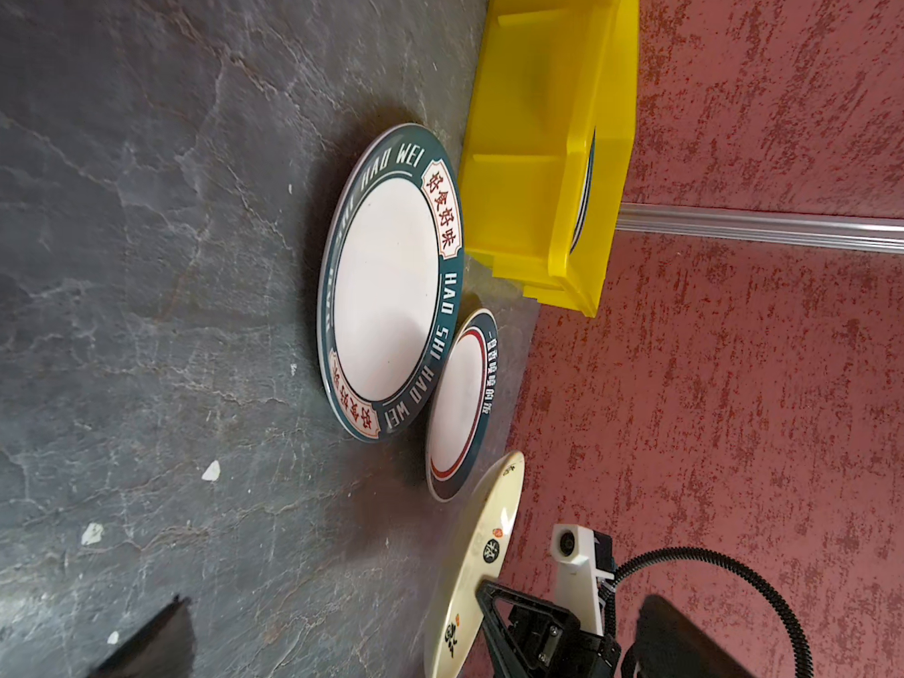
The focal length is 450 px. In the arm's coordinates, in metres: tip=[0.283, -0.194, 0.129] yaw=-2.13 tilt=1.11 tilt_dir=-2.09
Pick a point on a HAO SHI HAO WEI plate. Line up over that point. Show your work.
HAO SHI HAO WEI plate: pixel (391, 283)
Spot straight below the gripper: (68, 464)
Offset right in the picture: about 0.194 m
Offset up in the picture: about 0.008 m
Picture right, in the arm's axes = (cos(yaw), sin(yaw)) = (cos(-2.13), sin(-2.13)) = (-0.531, -0.848)
Picture up, in the arm's axes = (-sin(yaw), cos(yaw)) = (0.848, -0.531)
Move = offset right * picture right + offset up * picture up = 0.194 * (-0.531, -0.848) + 0.008 * (0.848, -0.531) = (-0.096, -0.169) m
Target = tip + move = (0.283, -0.194) + (-0.096, -0.169) = (0.187, -0.363) m
Distance to move = sqrt((-0.096)^2 + (-0.169)^2) = 0.194 m
Lined up to begin with (within 0.02 m)? 0.194 >= 0.02, so no
